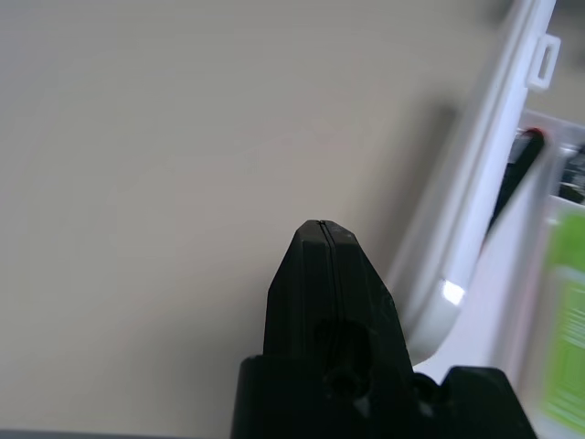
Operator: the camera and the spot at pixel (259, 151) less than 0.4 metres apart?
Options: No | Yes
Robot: Yes
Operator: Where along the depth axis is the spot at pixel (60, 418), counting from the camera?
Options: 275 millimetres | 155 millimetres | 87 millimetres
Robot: 155 millimetres
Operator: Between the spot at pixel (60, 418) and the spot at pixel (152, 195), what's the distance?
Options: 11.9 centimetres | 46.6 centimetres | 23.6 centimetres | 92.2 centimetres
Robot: 11.9 centimetres
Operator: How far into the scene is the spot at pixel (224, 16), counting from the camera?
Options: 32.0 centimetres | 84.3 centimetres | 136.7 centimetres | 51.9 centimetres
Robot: 32.0 centimetres
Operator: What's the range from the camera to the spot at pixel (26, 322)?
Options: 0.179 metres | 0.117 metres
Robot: 0.179 metres
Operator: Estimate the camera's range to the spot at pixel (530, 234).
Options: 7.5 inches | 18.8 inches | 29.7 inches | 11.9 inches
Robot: 7.5 inches
